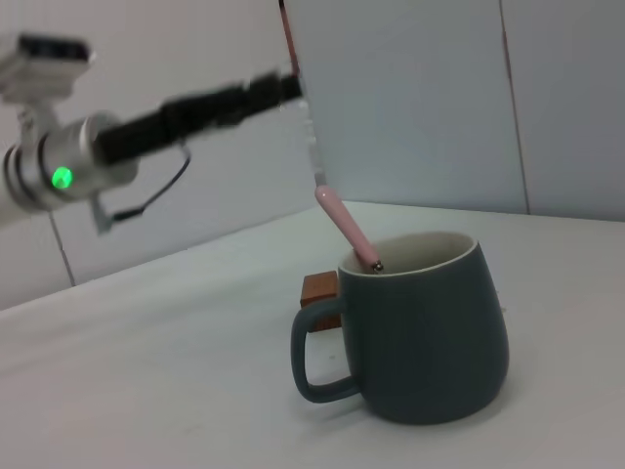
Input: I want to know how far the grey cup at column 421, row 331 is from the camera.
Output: I'd estimate 30.5 cm.
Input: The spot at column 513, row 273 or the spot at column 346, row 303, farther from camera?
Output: The spot at column 513, row 273 is the farther one.
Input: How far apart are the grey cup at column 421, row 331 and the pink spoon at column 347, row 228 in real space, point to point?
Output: About 8.5 cm, straight-line.
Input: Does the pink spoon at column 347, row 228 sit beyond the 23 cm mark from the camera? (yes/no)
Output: Yes
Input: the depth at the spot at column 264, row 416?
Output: Roughly 37.2 cm from the viewpoint.
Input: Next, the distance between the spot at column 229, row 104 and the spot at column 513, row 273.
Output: Best guess: 28.2 cm.
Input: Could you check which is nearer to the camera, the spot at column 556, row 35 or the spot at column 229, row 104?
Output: The spot at column 229, row 104.
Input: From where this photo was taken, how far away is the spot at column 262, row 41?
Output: About 91.5 cm from the camera.
